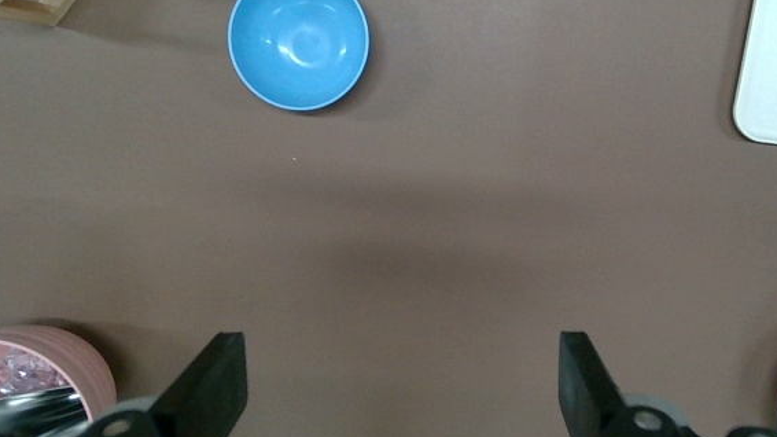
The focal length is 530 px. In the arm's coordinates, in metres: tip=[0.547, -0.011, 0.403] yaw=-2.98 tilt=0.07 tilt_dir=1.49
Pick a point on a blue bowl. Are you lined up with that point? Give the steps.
Blue bowl: pixel (298, 25)
Where the gripper would land: (435, 140)
Offset right in the picture ~ -0.135 m
Offset up in the picture ~ 0.123 m
Picture right, in the arm's axes = (cos(yaw), sin(yaw)) = (cos(-2.98), sin(-2.98)) = (-0.987, -0.161)
Picture up, in the arm's axes = (-sin(yaw), cos(yaw)) = (0.161, -0.987)
Move = offset right * picture right + offset up * picture up = -0.135 * (-0.987, -0.161) + 0.123 * (0.161, -0.987) = (0.153, -0.100) m
New position = tip + move = (0.547, -0.011) + (0.153, -0.100) = (0.700, -0.111) m
Distance to move = sqrt(0.153**2 + (-0.100)**2) = 0.183 m
Lined up (within 0.02 m)? 0.183 >= 0.02, so no
